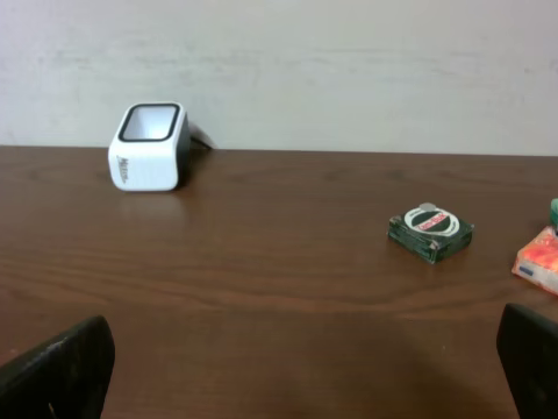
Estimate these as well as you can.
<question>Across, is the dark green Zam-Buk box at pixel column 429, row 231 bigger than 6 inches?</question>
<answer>no</answer>
